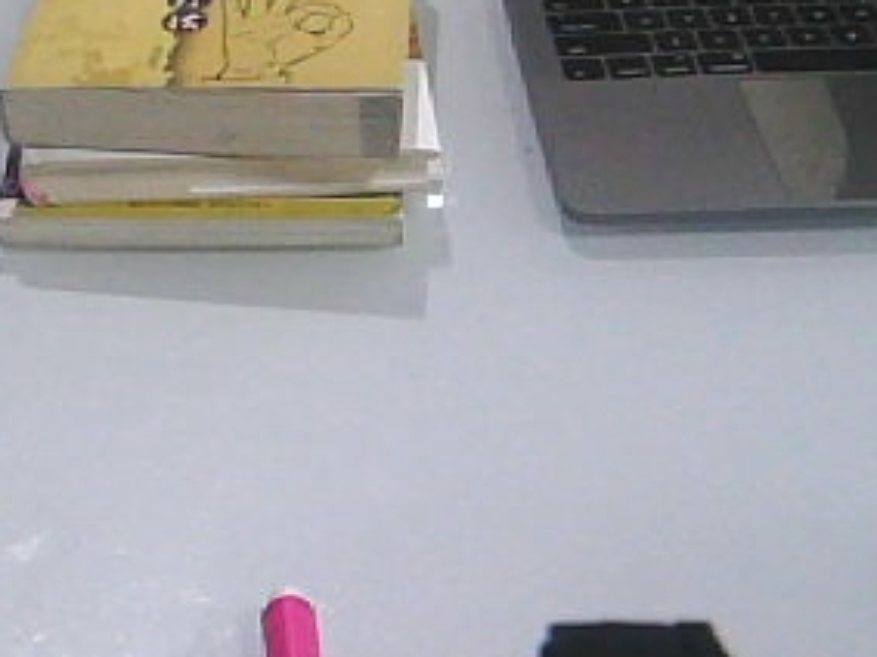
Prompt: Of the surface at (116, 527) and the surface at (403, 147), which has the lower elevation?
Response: the surface at (116, 527)

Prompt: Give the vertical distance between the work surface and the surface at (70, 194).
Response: 21 mm

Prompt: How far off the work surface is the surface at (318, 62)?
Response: 68 mm

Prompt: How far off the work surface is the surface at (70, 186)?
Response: 24 mm

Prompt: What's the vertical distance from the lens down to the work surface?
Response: 362 mm

